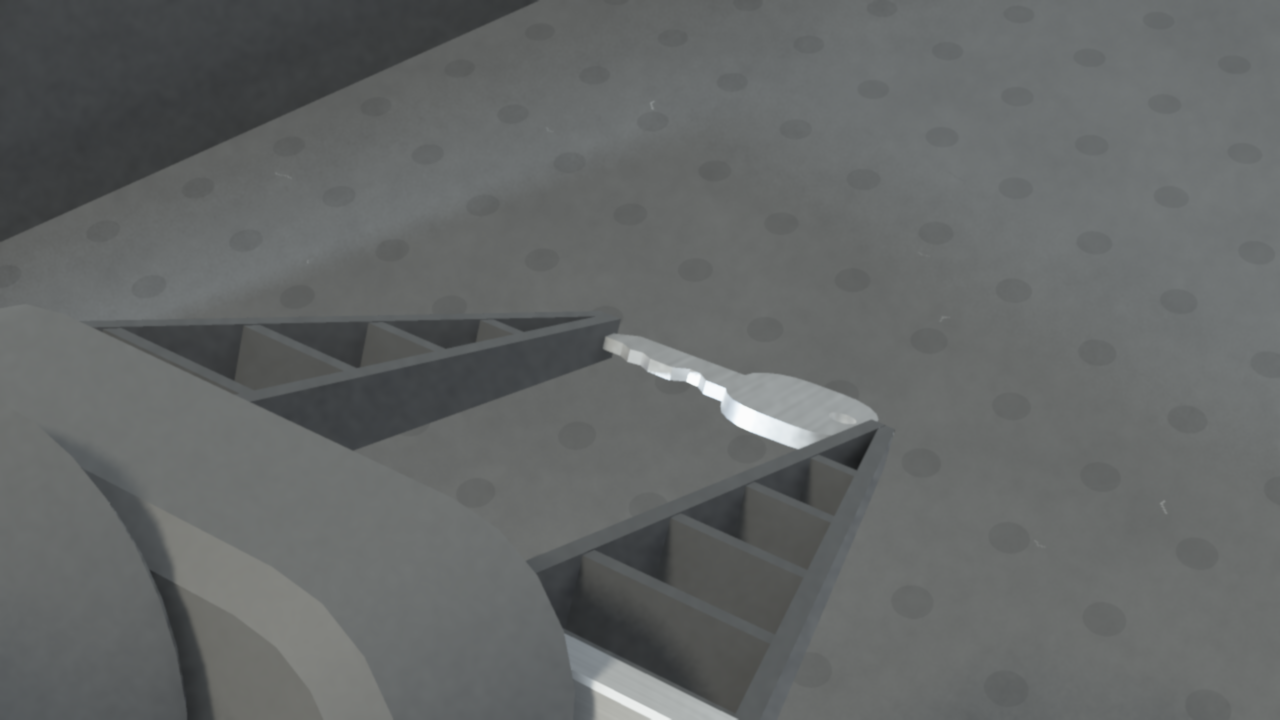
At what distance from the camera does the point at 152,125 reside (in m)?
0.791

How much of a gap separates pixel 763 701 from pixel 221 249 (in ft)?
1.829

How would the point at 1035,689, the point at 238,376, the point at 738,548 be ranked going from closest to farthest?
the point at 738,548
the point at 238,376
the point at 1035,689

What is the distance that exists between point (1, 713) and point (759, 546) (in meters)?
0.110

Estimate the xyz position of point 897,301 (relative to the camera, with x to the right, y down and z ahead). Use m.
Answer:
(0.091, -0.021, 0.652)

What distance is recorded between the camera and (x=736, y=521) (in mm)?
218

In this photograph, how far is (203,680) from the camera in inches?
5.49

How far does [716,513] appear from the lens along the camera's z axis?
0.696 feet

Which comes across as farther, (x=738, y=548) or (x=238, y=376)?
(x=238, y=376)

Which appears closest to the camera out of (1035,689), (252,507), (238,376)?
(252,507)

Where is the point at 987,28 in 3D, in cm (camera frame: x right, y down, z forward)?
(14.3, -13.7, 76.5)

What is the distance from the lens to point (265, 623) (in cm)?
13.6

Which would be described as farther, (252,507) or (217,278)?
(217,278)

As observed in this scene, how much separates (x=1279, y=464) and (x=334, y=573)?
0.503 metres

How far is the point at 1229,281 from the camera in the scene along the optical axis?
650 millimetres

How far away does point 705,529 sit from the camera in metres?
0.200

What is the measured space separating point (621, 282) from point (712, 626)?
19.31 inches

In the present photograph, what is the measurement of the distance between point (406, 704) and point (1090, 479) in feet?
1.577

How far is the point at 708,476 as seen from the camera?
599 millimetres

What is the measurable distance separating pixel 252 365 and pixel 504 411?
15.59 inches

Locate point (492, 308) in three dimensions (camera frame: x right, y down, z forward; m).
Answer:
(-0.053, -0.018, 0.660)

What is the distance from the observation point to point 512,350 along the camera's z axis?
0.814 feet
